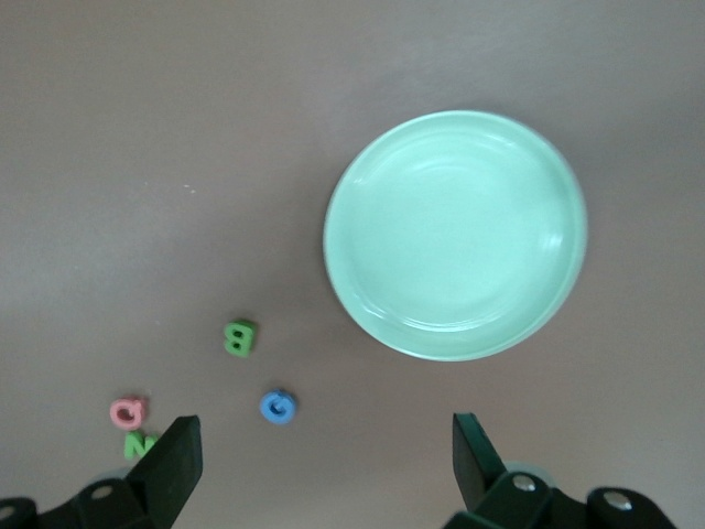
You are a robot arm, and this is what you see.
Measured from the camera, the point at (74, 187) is 0.364m away.
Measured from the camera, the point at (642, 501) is 0.094m away.
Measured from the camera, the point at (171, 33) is 0.325m away.
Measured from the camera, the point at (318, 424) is 0.415m away.
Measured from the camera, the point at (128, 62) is 0.333m away.
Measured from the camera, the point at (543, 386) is 0.388m away.
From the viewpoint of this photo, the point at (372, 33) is 0.317m away.
